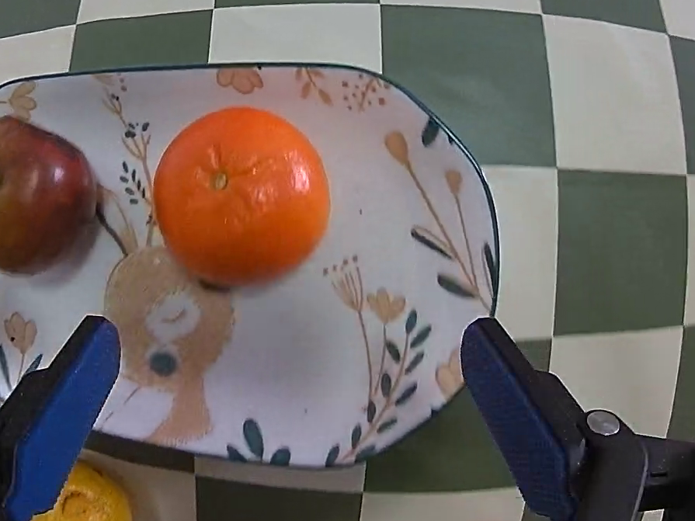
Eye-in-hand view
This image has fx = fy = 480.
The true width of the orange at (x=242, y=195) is 5.9 cm.
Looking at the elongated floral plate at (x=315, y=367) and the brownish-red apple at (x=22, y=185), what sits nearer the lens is the brownish-red apple.
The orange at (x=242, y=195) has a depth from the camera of 14.9 cm.
